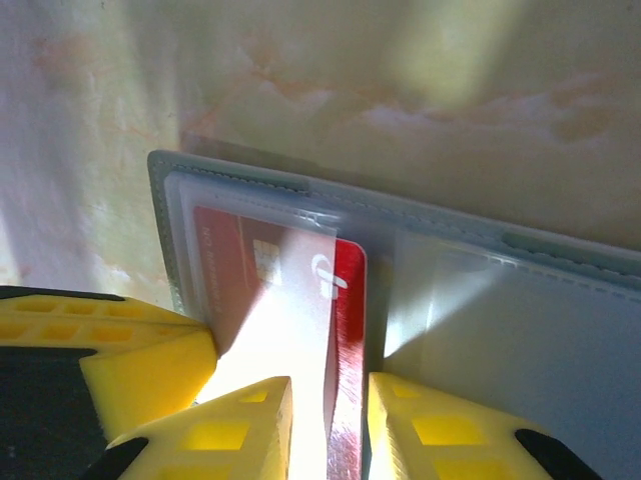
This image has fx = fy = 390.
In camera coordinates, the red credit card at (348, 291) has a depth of 9cm.
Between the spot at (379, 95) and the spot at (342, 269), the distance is 4cm.
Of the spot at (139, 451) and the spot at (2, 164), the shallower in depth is the spot at (139, 451).
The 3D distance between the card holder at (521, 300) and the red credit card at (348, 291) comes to 4cm.
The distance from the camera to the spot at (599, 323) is 6cm.
